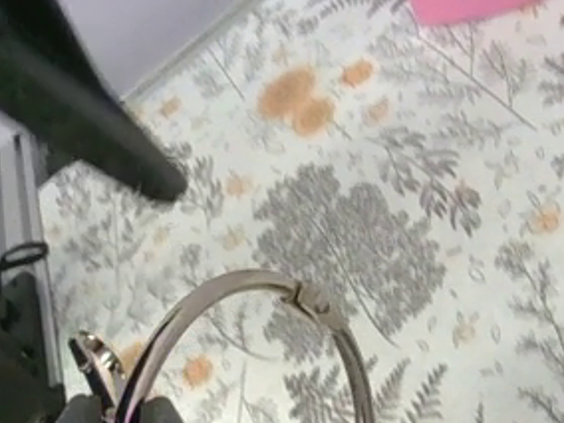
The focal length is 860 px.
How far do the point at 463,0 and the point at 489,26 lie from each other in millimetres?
21

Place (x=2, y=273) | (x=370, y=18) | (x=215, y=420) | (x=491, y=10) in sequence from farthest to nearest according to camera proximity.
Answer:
(x=2, y=273), (x=370, y=18), (x=491, y=10), (x=215, y=420)

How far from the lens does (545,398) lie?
0.39 meters

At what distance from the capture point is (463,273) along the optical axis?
17.62 inches

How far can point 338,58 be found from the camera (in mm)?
605

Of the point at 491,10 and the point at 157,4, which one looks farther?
the point at 157,4

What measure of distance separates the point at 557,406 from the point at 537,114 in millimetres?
167

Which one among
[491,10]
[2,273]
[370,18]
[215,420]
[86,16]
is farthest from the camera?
[86,16]

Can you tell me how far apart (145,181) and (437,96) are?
1.308ft

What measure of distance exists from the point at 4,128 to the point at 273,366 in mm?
470

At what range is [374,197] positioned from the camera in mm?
511

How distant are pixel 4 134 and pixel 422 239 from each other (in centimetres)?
50.3

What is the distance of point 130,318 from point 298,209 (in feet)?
0.44

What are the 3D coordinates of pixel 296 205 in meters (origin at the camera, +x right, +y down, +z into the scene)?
(0.007, -0.003, 0.541)

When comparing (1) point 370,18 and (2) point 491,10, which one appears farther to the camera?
(1) point 370,18

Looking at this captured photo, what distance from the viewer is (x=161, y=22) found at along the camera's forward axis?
80.7 centimetres

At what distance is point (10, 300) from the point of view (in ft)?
2.10

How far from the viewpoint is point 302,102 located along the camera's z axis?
59.8 cm

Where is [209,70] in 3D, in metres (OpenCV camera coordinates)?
(-0.060, -0.110, 0.692)

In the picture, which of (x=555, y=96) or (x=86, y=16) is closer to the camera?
(x=555, y=96)

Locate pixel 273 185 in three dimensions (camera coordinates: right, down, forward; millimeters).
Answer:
(-8, -16, 566)

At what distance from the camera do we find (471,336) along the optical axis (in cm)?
42.3

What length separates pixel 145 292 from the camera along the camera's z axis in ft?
1.88
